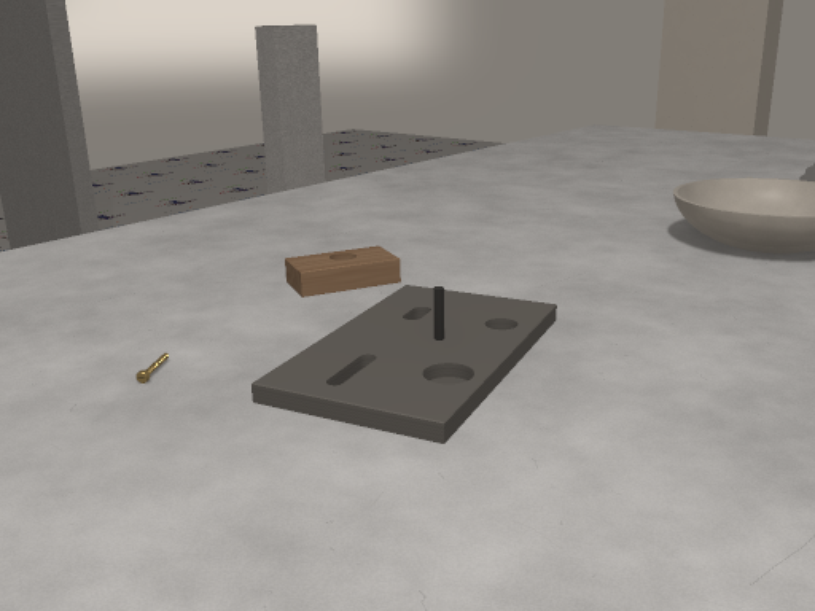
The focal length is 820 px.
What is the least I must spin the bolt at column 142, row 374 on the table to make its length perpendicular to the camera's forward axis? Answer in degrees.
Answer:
about 81°
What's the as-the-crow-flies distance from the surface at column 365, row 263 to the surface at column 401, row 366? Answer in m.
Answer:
about 0.145 metres
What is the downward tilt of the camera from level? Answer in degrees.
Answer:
about 19°
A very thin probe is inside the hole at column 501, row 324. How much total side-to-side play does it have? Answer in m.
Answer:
about 0.017 metres
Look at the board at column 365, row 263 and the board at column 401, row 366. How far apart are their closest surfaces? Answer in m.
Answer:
about 0.032 metres
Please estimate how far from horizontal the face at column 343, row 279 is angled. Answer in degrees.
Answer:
about 90°
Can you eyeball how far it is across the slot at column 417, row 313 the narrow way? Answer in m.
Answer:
about 0.010 metres
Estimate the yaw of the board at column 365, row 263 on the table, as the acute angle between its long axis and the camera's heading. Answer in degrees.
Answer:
about 67°
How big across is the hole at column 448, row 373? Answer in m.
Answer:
about 0.022 metres
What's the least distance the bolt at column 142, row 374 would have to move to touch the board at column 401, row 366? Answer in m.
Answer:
about 0.056 metres
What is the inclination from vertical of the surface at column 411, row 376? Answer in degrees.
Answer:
about 90°
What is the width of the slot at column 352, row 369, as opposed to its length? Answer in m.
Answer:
about 0.008 metres
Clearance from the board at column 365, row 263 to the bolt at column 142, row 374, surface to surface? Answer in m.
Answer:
about 0.107 metres
